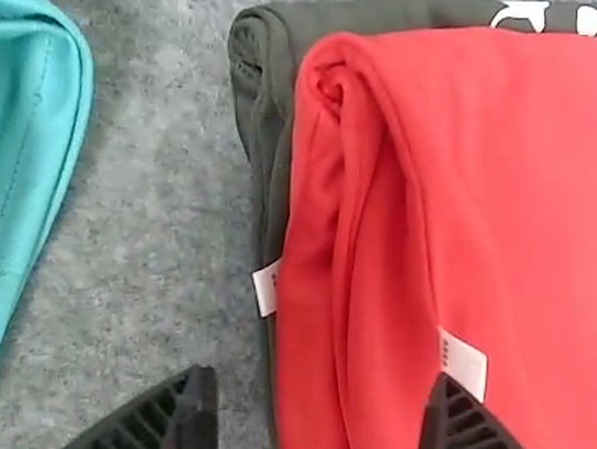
How far away does the dark shirt at (371, 17) sit from the point where this was shot? Reply in plain English. Answer: 21.2 cm or so.
What's the camera's distance to the surface at (543, 68)? Reply in plain English. Answer: Close to 22.4 cm.
Checking: how far is the surface at (410, 353) from the surface at (552, 183)? Reply in plain English. Answer: Approximately 7.6 cm.
Is the surface at (552, 183) farther from the camera than the surface at (334, 167), or is it the other way around? Reply in plain English. Answer: It would be the surface at (552, 183).
Find the distance between the surface at (310, 21) and the camera. Reply in plain English. Answer: Close to 19.7 cm.
Quick one: depth of the surface at (59, 348)? Reply in plain English. Answer: I'd say 20.3 cm.
